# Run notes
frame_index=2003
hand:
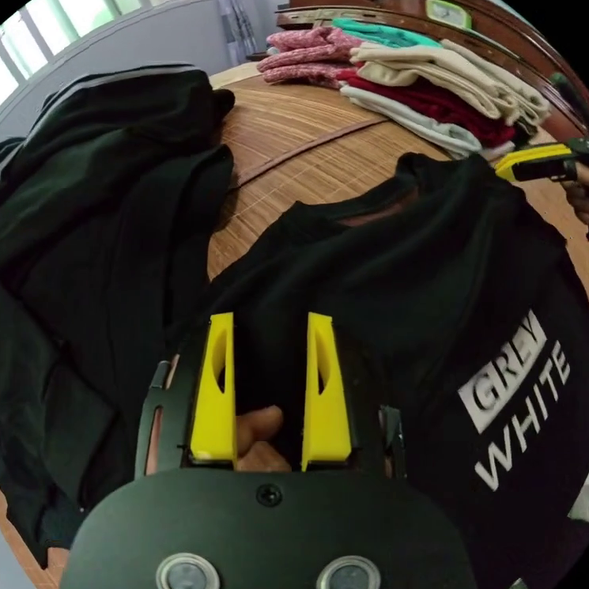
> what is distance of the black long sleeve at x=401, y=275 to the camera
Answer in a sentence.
The black long sleeve at x=401, y=275 lies at roughly 0.16 m from the camera.
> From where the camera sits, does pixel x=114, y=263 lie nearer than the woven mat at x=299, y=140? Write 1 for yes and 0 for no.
1
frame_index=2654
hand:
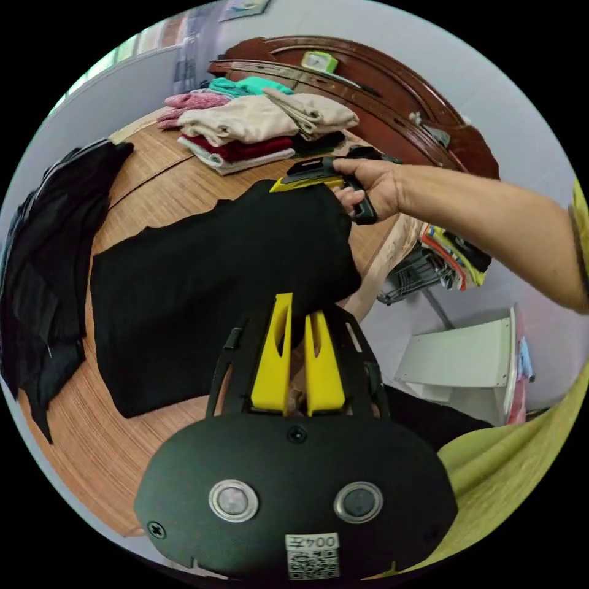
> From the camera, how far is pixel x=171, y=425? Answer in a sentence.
Along the camera's viewing axis, pixel x=171, y=425 is 0.21 m out.
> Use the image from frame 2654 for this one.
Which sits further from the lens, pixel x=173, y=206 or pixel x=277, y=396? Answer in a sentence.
Looking at pixel x=277, y=396 and pixel x=173, y=206, the one further back is pixel x=173, y=206.
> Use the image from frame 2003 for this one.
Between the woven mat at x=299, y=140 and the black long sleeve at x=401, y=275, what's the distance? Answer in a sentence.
The 3D distance between the woven mat at x=299, y=140 and the black long sleeve at x=401, y=275 comes to 0.24 m.
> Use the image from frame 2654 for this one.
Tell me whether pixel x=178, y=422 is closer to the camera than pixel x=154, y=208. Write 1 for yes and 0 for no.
1
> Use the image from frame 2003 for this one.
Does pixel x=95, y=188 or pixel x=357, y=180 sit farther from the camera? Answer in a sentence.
As for pixel x=95, y=188 and pixel x=357, y=180, the farther away is pixel x=357, y=180.
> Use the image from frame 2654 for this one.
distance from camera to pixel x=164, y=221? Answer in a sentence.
Pixel x=164, y=221 lies at roughly 0.28 m from the camera.
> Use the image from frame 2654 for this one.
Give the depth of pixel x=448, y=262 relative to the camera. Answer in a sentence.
The camera depth at pixel x=448, y=262 is 0.50 m.
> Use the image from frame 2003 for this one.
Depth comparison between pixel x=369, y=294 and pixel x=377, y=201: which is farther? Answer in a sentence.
Comparing how far pixel x=369, y=294 and pixel x=377, y=201 are from the camera, the farther is pixel x=377, y=201.
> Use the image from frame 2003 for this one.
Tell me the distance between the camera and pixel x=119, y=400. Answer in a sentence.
The camera is separated from pixel x=119, y=400 by 0.12 m.
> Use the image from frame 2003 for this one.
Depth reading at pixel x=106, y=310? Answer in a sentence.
The distance between the lens and pixel x=106, y=310 is 0.13 m.
